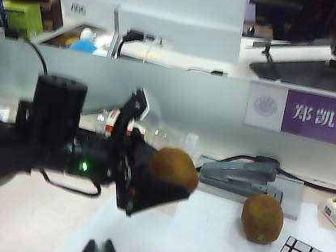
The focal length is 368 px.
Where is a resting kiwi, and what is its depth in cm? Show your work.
Position in the image: (263, 218)
Edge pixels: (262, 194), (262, 244)
Apparent span = 244 - 194 = 50 px
Actual span ≈ 6.7 cm
Depth = focal length * actual span / apparent span = 368 * 6.7 / 50 = 49.3 cm
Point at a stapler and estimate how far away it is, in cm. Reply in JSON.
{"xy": [247, 180], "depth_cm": 60.5}
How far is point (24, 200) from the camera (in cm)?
61.7
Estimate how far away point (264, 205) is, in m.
0.53
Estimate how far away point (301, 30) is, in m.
1.52
